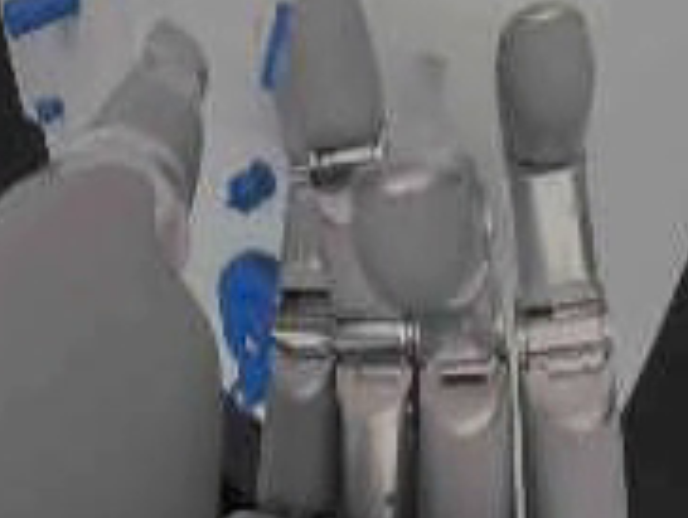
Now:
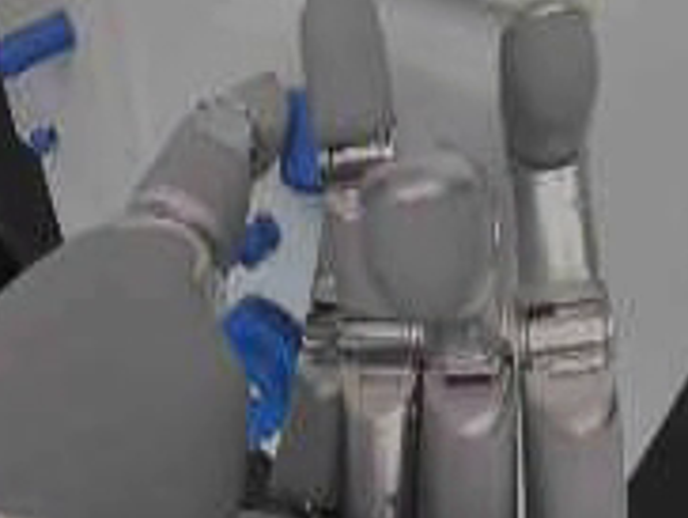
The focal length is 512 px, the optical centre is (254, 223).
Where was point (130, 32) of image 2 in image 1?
out of view
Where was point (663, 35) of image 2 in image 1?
out of view
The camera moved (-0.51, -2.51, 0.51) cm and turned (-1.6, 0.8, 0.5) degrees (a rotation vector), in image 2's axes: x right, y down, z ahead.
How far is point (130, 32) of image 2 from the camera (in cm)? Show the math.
Match in image 1: out of view, so can't triangulate
Depth by eye ≈ 22.2 cm
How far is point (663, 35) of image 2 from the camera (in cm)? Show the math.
Match in image 1: out of view, so can't triangulate
Depth by eye ≈ 8.7 cm
